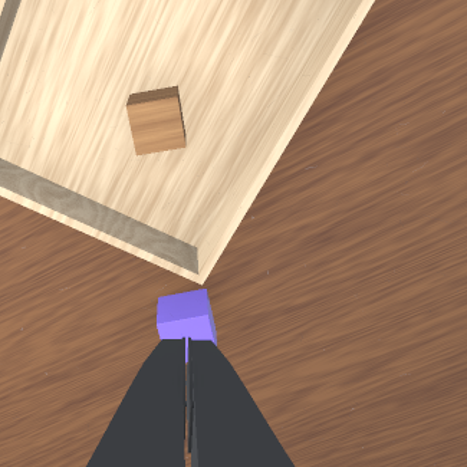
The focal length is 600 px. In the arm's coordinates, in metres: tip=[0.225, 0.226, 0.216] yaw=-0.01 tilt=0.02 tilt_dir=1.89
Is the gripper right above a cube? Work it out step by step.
Cube: at (155, 121)
Spot straight below the gripper: (183, 114)
Error right in the picture ≈ -0.014 m
Error up in the picture ≈ 0.003 m
Picture right, in the arm's axes = (cos(yaw), sin(yaw)) = (cos(-0.01), sin(-0.01)) = (1.000, -0.010)
Picture up, in the arm's axes = (-sin(yaw), cos(yaw)) = (0.010, 1.000)
Move = error right × picture right + error up × picture up = -0.014 × (1.000, -0.010) + 0.003 × (0.010, 1.000) = (-0.014, 0.003) m
Target = tip + move = (0.225, 0.226) + (-0.014, 0.003) = (0.211, 0.229) m
Length of the move = √((-0.014)² + 0.003²) = 0.014 m
Lined up (within 0.02 m)? 0.014 < 0.02, so yes
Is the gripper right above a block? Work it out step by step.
Block: at (186, 316)
Spot straight below the gripper: (183, 114)
Error right in the picture ≈ 0.005 m
Error up in the picture ≈ -0.116 m
Picture right, in the arm's axes = (cos(yaw), sin(yaw)) = (cos(-0.01), sin(-0.01)) = (1.000, -0.010)
Picture up, in the arm's axes = (-sin(yaw), cos(yaw)) = (0.010, 1.000)
Move = error right × picture right + error up × picture up = 0.005 × (1.000, -0.010) + (-0.116) × (0.010, 1.000) = (0.004, -0.116) m
Target = tip + move = (0.225, 0.226) + (0.004, -0.116) = (0.229, 0.110) m
Length of the move = √(0.004² + (-0.116)²) = 0.116 m
Lined up (within 0.02 m)? 0.116 ≥ 0.02, so no
